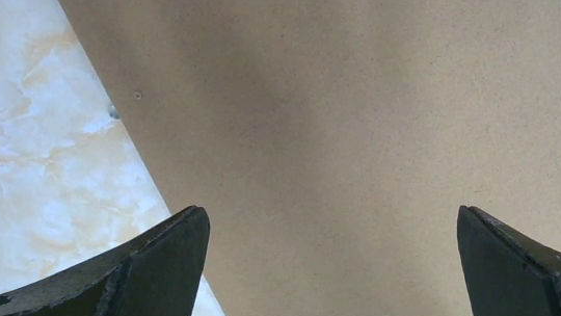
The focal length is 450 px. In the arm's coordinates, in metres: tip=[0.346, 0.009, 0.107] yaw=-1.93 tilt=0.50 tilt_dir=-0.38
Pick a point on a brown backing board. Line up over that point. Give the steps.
Brown backing board: at (393, 63)
Spot straight below the gripper: (329, 133)
Error right in the picture ≈ 0.031 m
Error up in the picture ≈ 0.035 m
Picture right, in the arm's axes = (cos(yaw), sin(yaw)) = (cos(-1.93), sin(-1.93)) = (-0.352, -0.936)
Picture up, in the arm's axes = (-sin(yaw), cos(yaw)) = (0.936, -0.352)
Move = error right × picture right + error up × picture up = 0.031 × (-0.352, -0.936) + 0.035 × (0.936, -0.352) = (0.022, -0.041) m
Target = tip + move = (0.346, 0.009) + (0.022, -0.041) = (0.368, -0.032) m
Distance to move = √(0.022² + (-0.041)²) = 0.047 m
Lined up already (within 0.02 m)? 0.047 ≥ 0.02, so no
